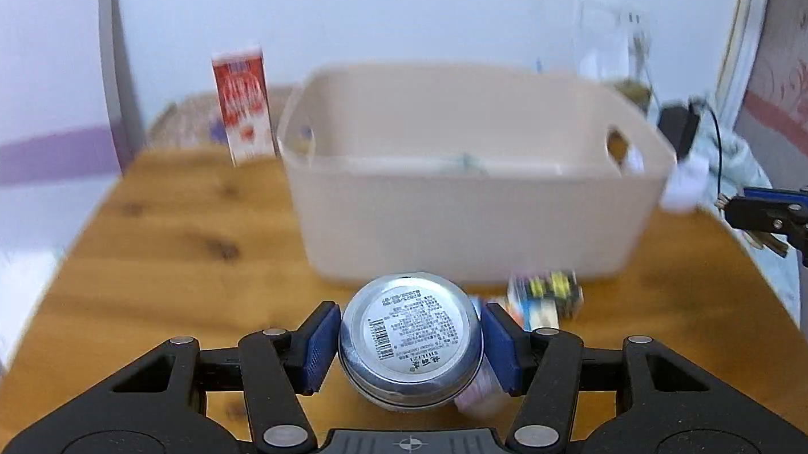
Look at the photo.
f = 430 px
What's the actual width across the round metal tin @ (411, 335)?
Roughly 4.5 centimetres.

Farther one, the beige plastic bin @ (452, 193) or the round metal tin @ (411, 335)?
The beige plastic bin.

